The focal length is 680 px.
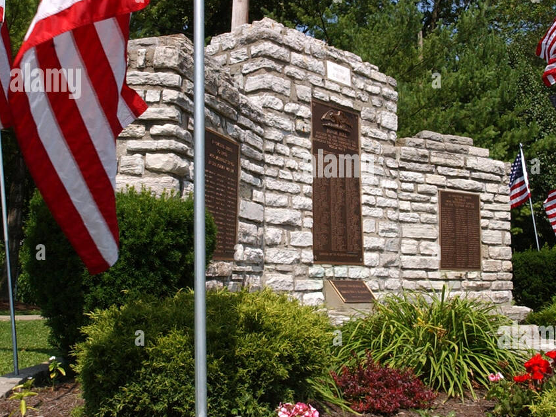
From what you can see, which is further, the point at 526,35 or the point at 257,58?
the point at 526,35

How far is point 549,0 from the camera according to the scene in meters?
24.3

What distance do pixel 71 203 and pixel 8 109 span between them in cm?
200

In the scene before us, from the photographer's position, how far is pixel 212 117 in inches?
283

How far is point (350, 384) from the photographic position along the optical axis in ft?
18.7

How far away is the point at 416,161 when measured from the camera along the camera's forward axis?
37.5ft

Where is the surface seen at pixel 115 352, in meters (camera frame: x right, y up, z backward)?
(-1.01, -0.90, -4.37)

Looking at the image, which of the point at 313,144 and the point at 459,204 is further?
the point at 459,204

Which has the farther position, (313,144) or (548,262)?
(548,262)

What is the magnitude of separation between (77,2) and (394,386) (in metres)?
3.81

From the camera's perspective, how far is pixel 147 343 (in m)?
4.37

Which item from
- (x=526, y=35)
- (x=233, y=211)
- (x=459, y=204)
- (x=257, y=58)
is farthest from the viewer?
(x=526, y=35)

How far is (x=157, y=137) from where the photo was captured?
640cm

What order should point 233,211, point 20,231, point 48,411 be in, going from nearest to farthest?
point 48,411 → point 233,211 → point 20,231

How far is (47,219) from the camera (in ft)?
18.6

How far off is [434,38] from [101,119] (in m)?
14.4

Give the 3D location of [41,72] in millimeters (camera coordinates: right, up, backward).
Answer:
(-1430, 828, -4249)

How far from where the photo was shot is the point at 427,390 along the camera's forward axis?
5.70 meters

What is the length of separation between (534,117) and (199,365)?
902 inches

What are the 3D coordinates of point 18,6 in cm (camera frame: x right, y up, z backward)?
(-499, 390, -1356)

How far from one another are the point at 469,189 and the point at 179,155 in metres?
7.31

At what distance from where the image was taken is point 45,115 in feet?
14.2

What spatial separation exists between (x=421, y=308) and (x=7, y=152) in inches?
557
